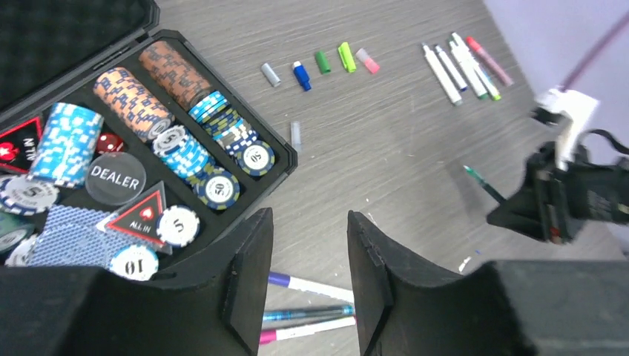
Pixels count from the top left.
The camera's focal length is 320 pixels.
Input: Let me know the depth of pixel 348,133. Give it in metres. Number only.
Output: 0.434
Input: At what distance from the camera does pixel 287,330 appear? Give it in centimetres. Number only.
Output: 35.5
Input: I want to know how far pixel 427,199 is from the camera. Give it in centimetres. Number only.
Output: 44.5
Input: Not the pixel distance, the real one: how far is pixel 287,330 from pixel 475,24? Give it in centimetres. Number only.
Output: 56.1
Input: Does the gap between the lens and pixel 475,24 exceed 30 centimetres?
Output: yes
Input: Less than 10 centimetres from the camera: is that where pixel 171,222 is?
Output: no
